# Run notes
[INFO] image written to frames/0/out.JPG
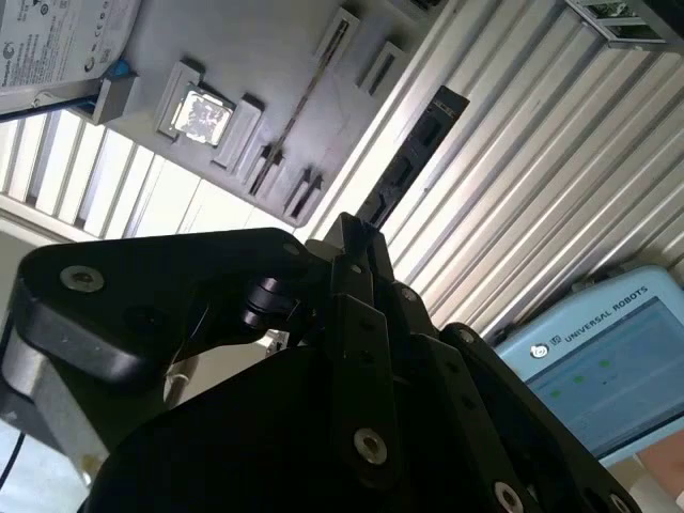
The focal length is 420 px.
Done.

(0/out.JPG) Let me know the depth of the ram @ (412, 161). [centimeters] 14.0 centimetres.
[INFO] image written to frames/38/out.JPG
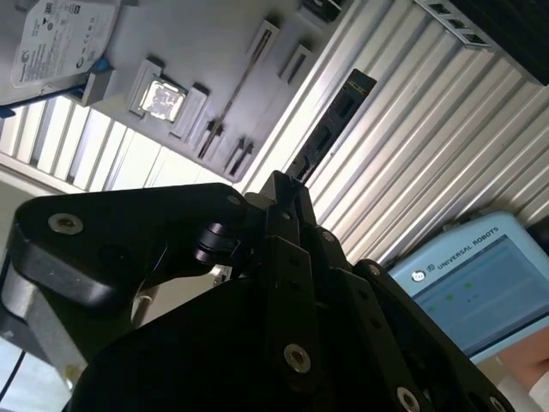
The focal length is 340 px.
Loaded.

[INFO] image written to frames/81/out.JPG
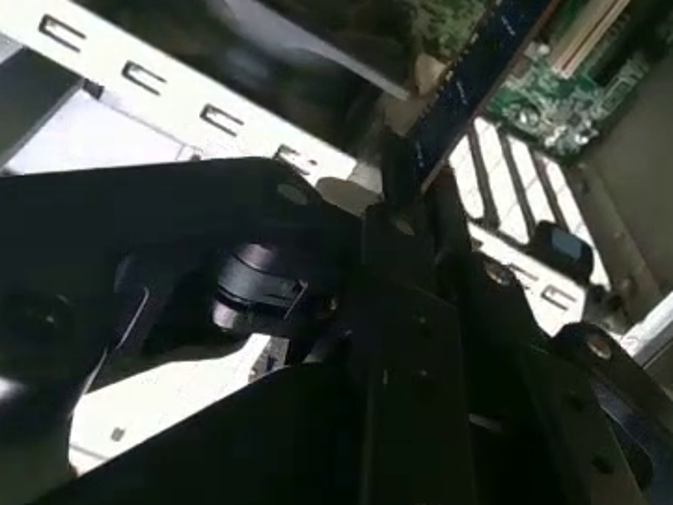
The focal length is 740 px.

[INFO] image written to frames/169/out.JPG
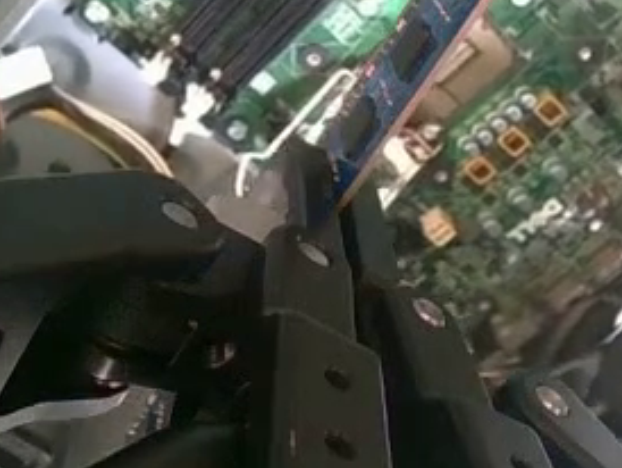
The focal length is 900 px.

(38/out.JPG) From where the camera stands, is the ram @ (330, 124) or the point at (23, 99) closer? The ram @ (330, 124).
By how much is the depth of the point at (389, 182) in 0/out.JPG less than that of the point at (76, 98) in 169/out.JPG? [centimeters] 21.9 centimetres.
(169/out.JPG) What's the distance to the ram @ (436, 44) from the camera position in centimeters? 14.1 centimetres.
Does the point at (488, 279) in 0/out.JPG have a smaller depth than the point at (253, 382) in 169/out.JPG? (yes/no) No.
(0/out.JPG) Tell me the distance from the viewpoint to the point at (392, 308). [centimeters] 11.7 centimetres.
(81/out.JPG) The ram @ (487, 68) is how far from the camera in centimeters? 14.1 centimetres.
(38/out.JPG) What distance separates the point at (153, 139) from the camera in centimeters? 35.3 centimetres.
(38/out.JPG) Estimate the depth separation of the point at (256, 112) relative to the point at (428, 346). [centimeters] 25.0 centimetres.
